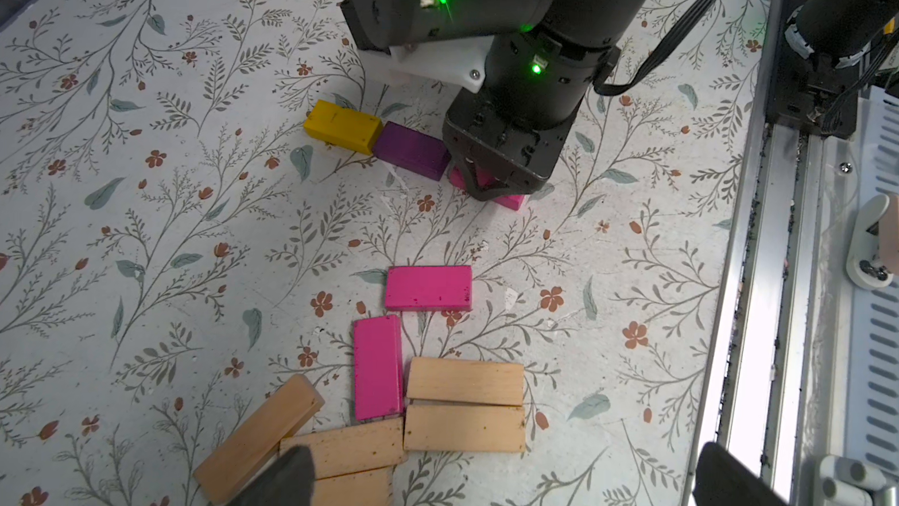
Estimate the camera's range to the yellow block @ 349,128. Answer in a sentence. From the viewpoint of this photo, the yellow block @ 349,128 is 32.0cm away.
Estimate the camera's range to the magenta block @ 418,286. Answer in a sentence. From the viewpoint of this photo, the magenta block @ 418,286 is 27.3cm away.
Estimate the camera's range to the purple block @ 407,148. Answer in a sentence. From the viewpoint of this photo, the purple block @ 407,148 is 31.3cm away.
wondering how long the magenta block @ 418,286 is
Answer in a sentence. At its longest, the magenta block @ 418,286 measures roughly 6.0cm.
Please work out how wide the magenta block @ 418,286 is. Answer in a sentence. To grasp the magenta block @ 418,286, the gripper must open about 2.9cm.
